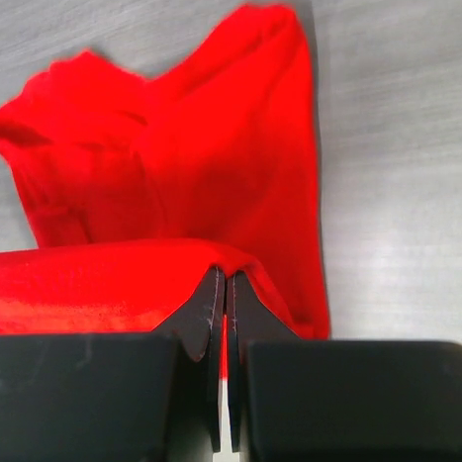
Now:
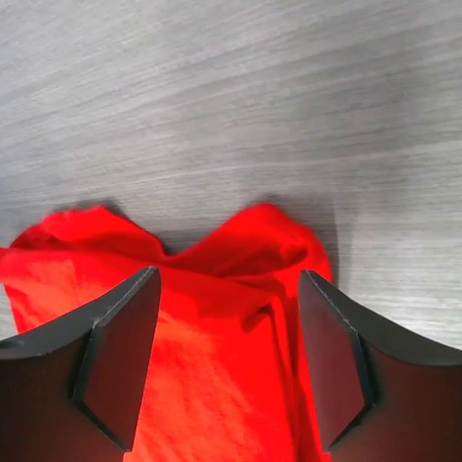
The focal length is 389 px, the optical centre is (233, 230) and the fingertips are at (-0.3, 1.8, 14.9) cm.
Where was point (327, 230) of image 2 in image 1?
[308, 24]
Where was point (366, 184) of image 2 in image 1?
out of view
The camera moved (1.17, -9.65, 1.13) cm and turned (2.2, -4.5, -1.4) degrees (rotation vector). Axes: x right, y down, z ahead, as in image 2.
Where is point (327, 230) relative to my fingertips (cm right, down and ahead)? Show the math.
In image 1: (308, 24)
Lens distortion: small
Corrected for the turn = (308, 24) rotated by (-2.2, 4.5, 1.4) degrees = (343, 41)
Disparity in y = 41 - 230 = -189 px
Pixels from centre = 41 - 230 = -189 px
Depth = (focal length * move down - pixels from centre * move ahead) / disparity = (389 * (-9.65) - (-189) * 1.13) / (-189) = (-3753.85 - (-213.57)) / (-189) = -3540.28 / (-189) = 18.7 cm
Right of the camera = (x - centre x) * depth / focal length = (327 - 233) * 18.7 / 389 = 4.5 cm
Down from the camera = (y - centre y) * depth / focal length = (230 - 230) * 18.7 / 389 = 0.0 cm
From the fingertips = (right, down, depth) - fingertips = (4.5, 0.0, 18.7) - (-0.3, 1.8, 14.9) = (4.8, -1.8, 3.8) cm
Between the fingers? no
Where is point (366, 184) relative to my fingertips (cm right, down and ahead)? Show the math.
In image 1: out of view, so can't triangulate
Estimated depth ≈ 17.0 cm
Right of the camera = (x - centre x) * depth / focal length = (366 - 233) * 17.0 / 389 = 5.8 cm
Down from the camera = (y - centre y) * depth / focal length = (184 - 230) * 17.0 / 389 = -2.0 cm
From the fingertips = (right, down, depth) - fingertips = (5.8, -2.0, 17.0) - (-0.3, 1.8, 14.9) = (6.1, -3.8, 2.1) cm
Between the fingers? no
